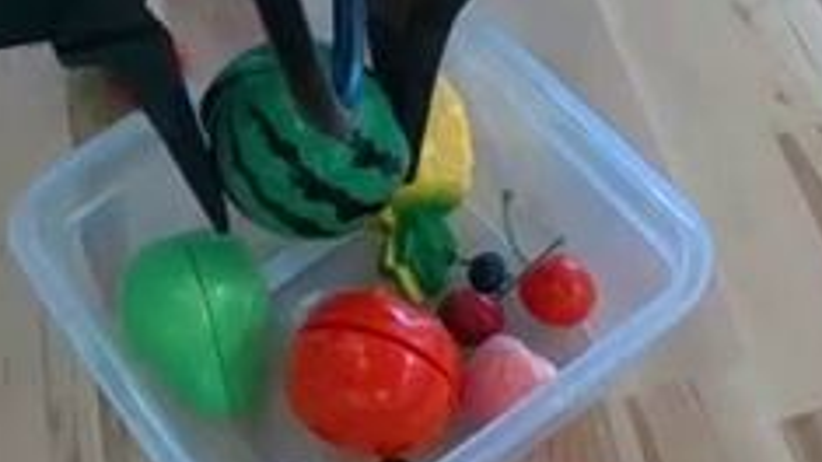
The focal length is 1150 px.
If a person described the red tomato @ (372, 348) as being to the left of the green round fruit @ (190, 292) here, did they get it right?
1. yes 2. no
Answer: 2. no
A box must be placed so both the green round fruit @ (190, 292) and the red tomato @ (372, 348) are to its left in the image. Which one should it sit just beside, the green round fruit @ (190, 292) or the red tomato @ (372, 348)?
1. the green round fruit 2. the red tomato
Answer: 2. the red tomato
